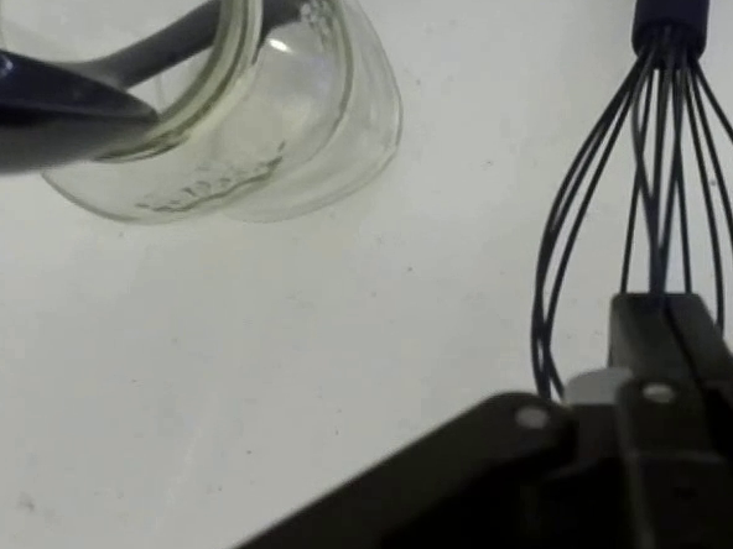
How far off is the spot at x=124, y=346 from whoever took this picture, in cm? Tell me briefly. Answer: It's 37.6 centimeters away.
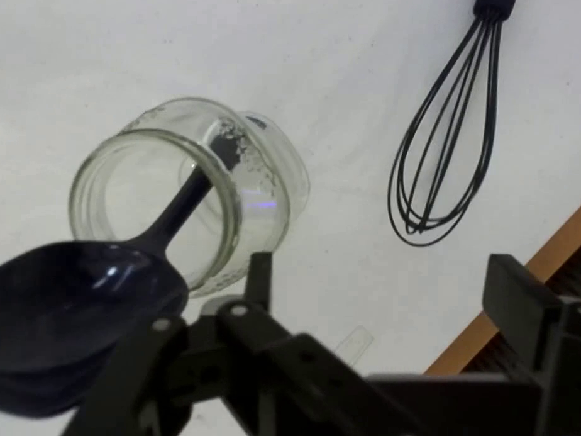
How far off is the spot at x=366, y=151 from whoever took this picture, in cm? Tell me briefly. Answer: It's 32.8 centimeters away.
